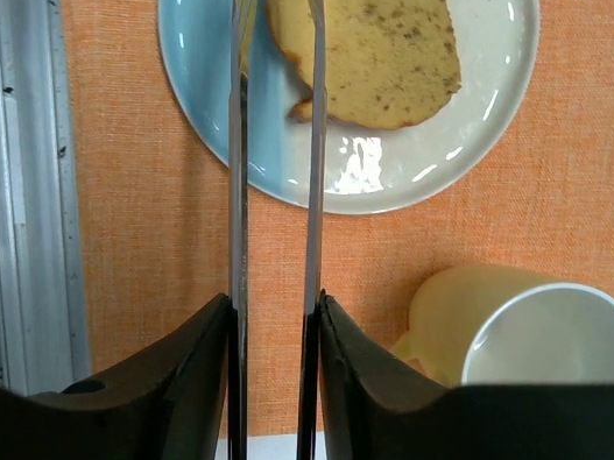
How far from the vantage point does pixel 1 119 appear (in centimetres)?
25.6

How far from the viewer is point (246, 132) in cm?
25.8

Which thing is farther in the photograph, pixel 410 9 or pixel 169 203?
pixel 169 203

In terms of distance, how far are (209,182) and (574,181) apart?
8.70 inches

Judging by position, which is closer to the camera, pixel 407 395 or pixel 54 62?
pixel 407 395

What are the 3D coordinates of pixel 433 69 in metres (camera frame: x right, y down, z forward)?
(0.066, -0.083, 0.242)

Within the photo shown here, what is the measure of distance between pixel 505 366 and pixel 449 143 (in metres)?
0.131

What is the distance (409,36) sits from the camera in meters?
0.241

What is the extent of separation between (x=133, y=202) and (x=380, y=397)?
224 millimetres

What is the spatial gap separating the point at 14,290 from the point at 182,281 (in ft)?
0.332

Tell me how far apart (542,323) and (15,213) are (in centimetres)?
29.6

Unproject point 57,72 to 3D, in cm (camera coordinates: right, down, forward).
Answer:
(-14.2, -8.9, 25.9)

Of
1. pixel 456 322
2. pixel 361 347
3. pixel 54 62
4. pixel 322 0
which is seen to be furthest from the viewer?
pixel 54 62

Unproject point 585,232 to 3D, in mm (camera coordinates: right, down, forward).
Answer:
(172, 2, 285)

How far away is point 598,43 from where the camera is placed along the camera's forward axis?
277 millimetres

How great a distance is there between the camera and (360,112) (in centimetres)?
24.1

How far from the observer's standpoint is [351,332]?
0.108m

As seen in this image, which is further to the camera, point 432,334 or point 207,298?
point 207,298

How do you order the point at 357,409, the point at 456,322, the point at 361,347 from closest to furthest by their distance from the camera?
the point at 357,409, the point at 361,347, the point at 456,322

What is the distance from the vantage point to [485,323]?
0.182 meters

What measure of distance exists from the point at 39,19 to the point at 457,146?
0.812ft

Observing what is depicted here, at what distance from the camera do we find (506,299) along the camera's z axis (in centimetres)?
18.4

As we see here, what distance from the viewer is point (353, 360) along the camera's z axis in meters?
0.090
